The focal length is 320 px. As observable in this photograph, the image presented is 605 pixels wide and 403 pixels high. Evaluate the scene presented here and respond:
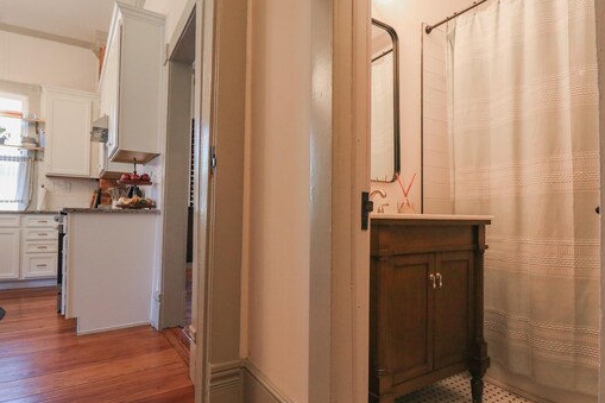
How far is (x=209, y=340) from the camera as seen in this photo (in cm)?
126

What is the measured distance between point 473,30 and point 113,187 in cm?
356

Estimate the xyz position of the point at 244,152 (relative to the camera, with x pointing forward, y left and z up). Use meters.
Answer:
(1.38, 0.25, 0.21)

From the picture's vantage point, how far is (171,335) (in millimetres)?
2214

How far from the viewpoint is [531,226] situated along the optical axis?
5.33ft

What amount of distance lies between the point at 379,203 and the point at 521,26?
120 centimetres

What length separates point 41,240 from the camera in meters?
3.78

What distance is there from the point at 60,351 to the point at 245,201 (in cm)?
165

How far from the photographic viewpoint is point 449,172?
211 centimetres

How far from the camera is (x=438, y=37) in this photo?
2.15 metres

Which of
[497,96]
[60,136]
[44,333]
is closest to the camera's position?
[497,96]

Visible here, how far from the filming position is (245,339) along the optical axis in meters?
1.33

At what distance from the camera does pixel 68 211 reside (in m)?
2.21

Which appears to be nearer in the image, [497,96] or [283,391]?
[283,391]

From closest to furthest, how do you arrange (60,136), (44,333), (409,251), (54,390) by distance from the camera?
(409,251) < (54,390) < (44,333) < (60,136)

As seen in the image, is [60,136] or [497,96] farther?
[60,136]

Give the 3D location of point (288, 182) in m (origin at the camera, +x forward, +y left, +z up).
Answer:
(1.13, 0.05, 0.07)

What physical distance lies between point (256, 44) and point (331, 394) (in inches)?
52.0

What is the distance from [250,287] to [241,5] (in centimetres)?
119

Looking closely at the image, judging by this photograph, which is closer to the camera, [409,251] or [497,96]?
[409,251]

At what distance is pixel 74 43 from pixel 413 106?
195 inches

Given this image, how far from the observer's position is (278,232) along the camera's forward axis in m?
1.17

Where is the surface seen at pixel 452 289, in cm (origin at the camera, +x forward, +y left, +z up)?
(143, -66, -39)
